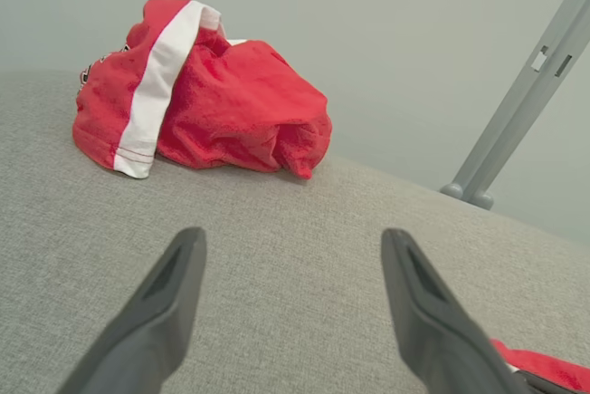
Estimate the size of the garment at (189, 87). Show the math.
Real span ≈ 17.9 cm
Edge pixels: (82, 87), (314, 88)
Span in the image = √((314 − 82)² + (88 − 87)²) = 232 px
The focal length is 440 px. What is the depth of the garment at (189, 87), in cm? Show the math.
Distance from the camera = focal length × real span / span in the image = 440 × 17.9 / 232 = 33.9 cm
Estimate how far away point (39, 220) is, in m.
0.259
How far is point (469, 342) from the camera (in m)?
0.078
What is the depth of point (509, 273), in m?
0.355
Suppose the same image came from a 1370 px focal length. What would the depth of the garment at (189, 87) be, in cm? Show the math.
Distance from the camera = focal length × real span / span in the image = 1370 × 17.9 / 232 = 105.7 cm
